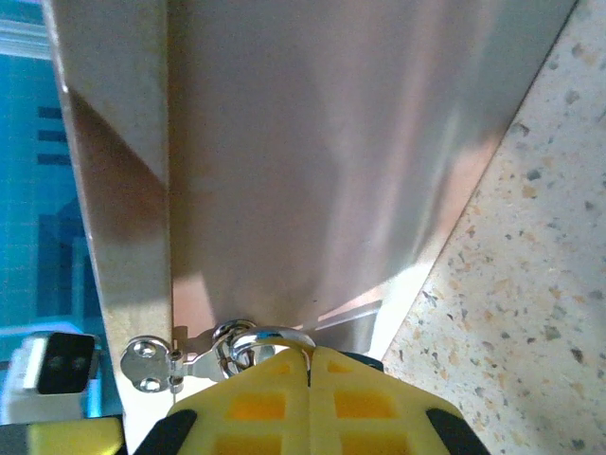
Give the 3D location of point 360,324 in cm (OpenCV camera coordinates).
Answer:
(1.7, 2.8, 11.2)

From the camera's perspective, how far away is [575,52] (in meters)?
0.07

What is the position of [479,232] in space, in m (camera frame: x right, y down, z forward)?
(0.042, 0.000, 0.089)

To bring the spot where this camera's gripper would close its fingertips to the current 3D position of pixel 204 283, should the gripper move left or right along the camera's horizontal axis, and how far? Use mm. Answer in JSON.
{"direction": "left", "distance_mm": 24}

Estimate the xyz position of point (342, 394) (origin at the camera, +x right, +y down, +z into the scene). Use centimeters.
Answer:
(0.7, 3.1, 7.1)

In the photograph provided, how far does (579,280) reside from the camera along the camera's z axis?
0.220 ft

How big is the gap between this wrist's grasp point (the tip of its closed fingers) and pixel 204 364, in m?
0.03

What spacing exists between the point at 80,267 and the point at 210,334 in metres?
0.67

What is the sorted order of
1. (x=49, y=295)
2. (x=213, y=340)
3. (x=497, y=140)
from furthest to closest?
(x=49, y=295), (x=213, y=340), (x=497, y=140)

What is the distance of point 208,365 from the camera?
104 mm

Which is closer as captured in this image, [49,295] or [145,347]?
[145,347]

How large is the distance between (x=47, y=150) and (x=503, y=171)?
0.77 metres

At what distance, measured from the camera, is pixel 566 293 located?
0.07 metres

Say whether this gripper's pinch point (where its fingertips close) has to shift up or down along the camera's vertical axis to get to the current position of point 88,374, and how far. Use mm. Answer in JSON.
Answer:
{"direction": "down", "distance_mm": 73}

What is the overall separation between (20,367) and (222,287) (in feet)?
0.81

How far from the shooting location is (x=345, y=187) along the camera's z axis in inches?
2.90

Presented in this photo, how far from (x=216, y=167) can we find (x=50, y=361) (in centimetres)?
26.8

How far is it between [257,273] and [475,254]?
0.05 metres

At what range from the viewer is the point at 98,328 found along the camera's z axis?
646 mm

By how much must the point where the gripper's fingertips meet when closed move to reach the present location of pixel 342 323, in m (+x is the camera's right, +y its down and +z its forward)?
(0.010, -0.007, 0.017)

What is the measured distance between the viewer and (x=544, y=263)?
0.07 meters

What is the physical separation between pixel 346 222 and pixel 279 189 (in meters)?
0.02

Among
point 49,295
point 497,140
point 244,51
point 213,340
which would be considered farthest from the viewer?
point 49,295

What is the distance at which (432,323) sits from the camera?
0.11 metres

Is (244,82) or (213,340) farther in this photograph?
(213,340)

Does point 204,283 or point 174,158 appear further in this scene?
point 204,283

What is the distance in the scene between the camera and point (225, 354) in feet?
0.32
